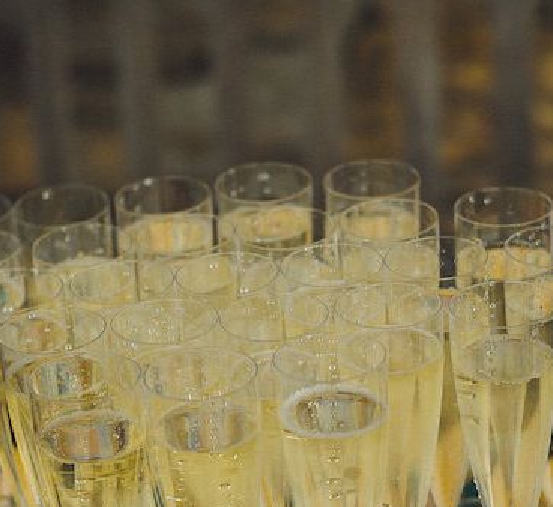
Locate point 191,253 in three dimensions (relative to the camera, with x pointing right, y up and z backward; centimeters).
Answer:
(-6, 0, -125)

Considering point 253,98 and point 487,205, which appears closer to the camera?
point 487,205

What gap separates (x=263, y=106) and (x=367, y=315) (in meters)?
2.39

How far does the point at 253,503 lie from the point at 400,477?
0.12 metres

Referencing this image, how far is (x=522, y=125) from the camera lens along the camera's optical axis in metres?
2.97

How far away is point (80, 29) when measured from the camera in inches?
135

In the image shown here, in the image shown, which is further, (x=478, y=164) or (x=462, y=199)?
(x=478, y=164)

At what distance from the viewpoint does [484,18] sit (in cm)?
340

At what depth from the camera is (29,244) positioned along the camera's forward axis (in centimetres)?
138

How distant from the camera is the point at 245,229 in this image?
132cm

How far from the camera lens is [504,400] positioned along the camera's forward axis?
1.09 metres

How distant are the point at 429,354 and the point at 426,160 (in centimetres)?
197

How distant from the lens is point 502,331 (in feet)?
3.66

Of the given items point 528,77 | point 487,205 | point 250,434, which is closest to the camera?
point 250,434

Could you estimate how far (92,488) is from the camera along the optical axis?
1.00 m

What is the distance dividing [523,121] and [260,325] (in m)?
1.88

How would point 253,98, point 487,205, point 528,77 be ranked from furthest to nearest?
point 253,98 → point 528,77 → point 487,205

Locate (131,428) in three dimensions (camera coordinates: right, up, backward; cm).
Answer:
(-9, -11, -102)

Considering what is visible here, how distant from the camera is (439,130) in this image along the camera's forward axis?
3.02 metres

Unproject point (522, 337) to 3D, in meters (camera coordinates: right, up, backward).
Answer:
(0.16, -0.06, -1.11)

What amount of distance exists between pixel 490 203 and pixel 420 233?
0.07 m

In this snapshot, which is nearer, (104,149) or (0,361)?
(0,361)

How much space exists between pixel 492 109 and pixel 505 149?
14cm
